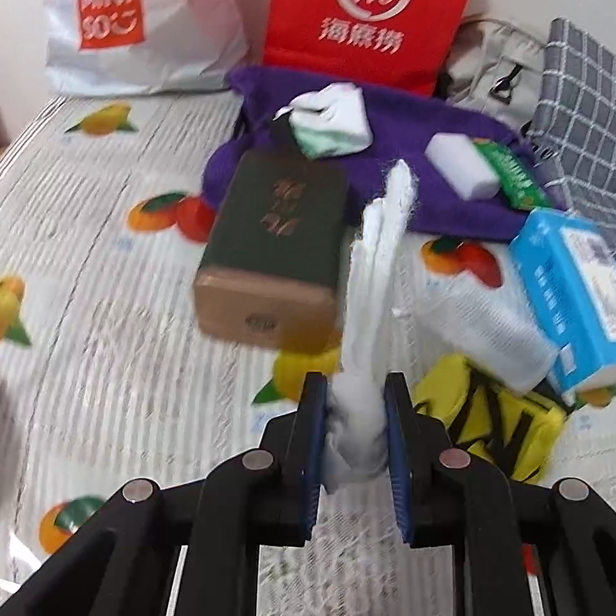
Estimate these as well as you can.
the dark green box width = 2.9 in
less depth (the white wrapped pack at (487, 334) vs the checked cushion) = The white wrapped pack
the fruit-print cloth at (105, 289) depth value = 9.2 in
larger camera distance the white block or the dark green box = The white block
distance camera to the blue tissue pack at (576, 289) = 10.8 in
